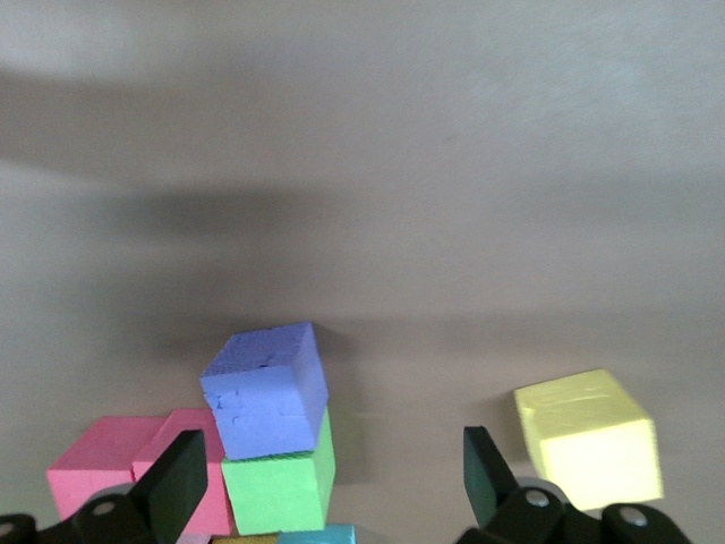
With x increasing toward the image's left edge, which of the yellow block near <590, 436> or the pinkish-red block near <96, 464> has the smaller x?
the yellow block

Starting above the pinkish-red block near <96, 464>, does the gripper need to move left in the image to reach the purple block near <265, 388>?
no

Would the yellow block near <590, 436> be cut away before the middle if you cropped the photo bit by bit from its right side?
yes

